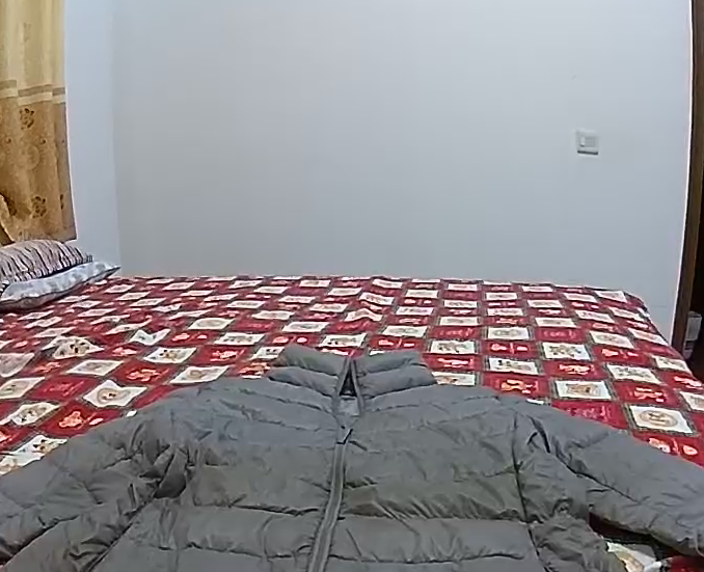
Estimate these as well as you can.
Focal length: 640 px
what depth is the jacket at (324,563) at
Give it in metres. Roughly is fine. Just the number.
0.44
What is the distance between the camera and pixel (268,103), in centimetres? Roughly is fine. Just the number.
265
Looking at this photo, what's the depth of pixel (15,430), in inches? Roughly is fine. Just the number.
30
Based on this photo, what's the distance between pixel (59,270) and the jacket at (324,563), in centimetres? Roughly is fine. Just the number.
162
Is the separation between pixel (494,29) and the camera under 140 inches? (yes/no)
yes
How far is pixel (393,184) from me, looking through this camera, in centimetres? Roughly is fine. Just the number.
262
